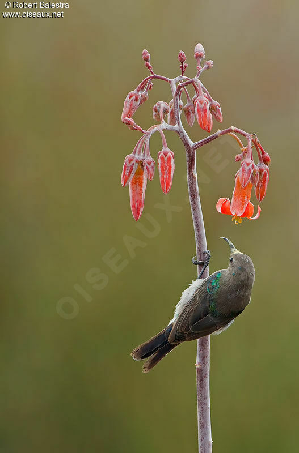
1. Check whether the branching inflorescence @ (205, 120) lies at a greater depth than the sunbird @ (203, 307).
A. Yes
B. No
B
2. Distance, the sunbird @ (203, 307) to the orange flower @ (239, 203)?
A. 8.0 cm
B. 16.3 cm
A
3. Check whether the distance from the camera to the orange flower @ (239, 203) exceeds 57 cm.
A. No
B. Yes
A
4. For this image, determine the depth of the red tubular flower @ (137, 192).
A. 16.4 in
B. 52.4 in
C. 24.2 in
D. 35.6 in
A
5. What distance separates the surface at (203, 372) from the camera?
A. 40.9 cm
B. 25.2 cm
A
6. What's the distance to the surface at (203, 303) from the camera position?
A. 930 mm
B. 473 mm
B
